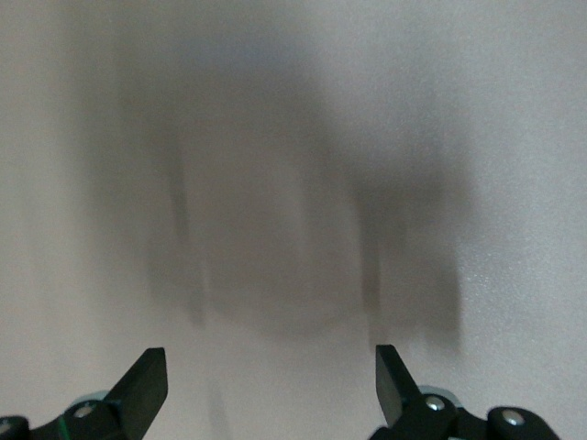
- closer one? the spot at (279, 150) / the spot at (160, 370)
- the spot at (160, 370)
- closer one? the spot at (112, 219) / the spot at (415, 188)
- the spot at (415, 188)
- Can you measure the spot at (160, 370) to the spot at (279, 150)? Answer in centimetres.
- roughly 10.9 cm
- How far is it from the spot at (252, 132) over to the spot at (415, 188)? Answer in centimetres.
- roughly 8.1 cm
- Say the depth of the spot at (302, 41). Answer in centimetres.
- roughly 16.3 cm
